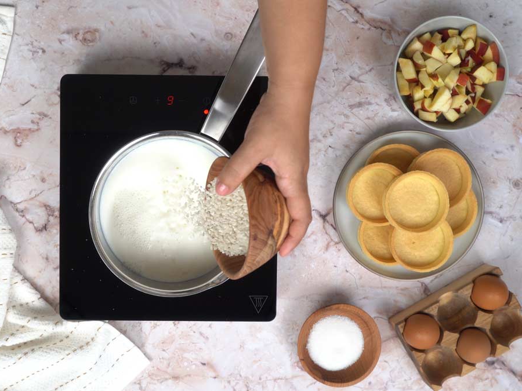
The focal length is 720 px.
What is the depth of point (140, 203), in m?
0.80
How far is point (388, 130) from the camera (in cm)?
89.7
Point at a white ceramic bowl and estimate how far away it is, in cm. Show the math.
Pixel: (352, 222)
Opposite edges: (357, 261), (448, 141)
Span in the image = sqrt((448 - 357)**2 + (261 - 141)**2) = 151 px
Actual span ~ 18.1 cm
Depth = focal length * actual span / span in the image = 720 * 18.1 / 151 = 86.3 cm
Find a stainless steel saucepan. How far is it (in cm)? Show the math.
Pixel: (208, 141)
Opposite edges: (124, 280), (258, 15)
Span in the image = sqrt((258 - 124)**2 + (280 - 15)**2) = 297 px
Actual span ~ 32.8 cm
Depth = focal length * actual span / span in the image = 720 * 32.8 / 297 = 79.5 cm
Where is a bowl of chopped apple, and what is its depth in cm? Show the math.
Pixel: (451, 73)
Opposite edges: (419, 120), (481, 24)
Span in the image = sqrt((481 - 419)**2 + (120 - 24)**2) = 114 px
Actual span ~ 13.4 cm
Depth = focal length * actual span / span in the image = 720 * 13.4 / 114 = 84.6 cm
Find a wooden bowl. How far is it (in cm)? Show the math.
Pixel: (258, 222)
Opposite edges: (250, 272), (258, 170)
Span in the image = sqrt((258 - 250)**2 + (272 - 170)**2) = 102 px
Actual span ~ 10.0 cm
Depth = focal length * actual span / span in the image = 720 * 10.0 / 102 = 70.6 cm
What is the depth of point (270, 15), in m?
0.70
